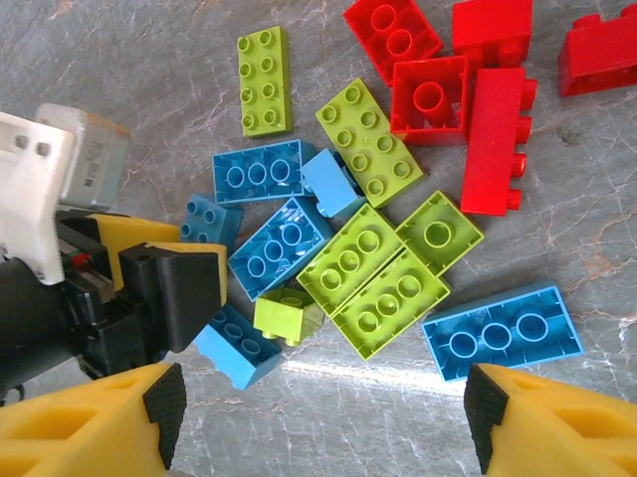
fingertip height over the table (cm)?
14 cm
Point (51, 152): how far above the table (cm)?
12 cm
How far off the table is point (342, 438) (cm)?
0 cm
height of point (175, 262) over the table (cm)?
8 cm
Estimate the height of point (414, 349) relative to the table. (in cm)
0 cm
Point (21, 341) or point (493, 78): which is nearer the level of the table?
point (493, 78)
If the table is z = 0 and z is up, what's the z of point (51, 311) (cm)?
12 cm
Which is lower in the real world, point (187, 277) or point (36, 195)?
point (187, 277)
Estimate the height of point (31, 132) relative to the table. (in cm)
12 cm
